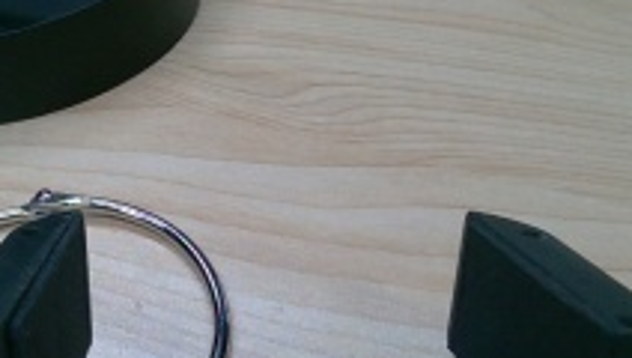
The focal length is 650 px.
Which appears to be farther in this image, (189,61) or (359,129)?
(189,61)

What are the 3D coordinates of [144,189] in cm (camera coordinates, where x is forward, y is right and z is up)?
(17.7, -4.8, -0.3)

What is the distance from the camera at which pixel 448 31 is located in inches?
9.46

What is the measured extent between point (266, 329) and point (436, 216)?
0.056m

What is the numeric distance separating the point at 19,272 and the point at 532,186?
0.143 metres

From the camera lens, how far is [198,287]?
153 mm

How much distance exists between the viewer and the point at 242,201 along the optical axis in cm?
17.5

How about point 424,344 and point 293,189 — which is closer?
point 424,344

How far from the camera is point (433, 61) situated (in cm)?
22.6

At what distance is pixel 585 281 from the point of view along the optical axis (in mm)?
83

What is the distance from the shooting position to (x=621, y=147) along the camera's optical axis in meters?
0.196

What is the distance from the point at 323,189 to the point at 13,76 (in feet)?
0.322

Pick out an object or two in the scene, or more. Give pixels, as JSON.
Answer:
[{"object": "big metal key ring", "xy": [183, 326]}]

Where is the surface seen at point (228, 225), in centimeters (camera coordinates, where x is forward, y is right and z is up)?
(16.8, -2.3, -1.2)

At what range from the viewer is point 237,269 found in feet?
0.517

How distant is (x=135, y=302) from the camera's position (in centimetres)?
14.9

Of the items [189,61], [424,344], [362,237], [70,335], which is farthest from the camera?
[189,61]

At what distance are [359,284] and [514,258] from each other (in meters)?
0.071
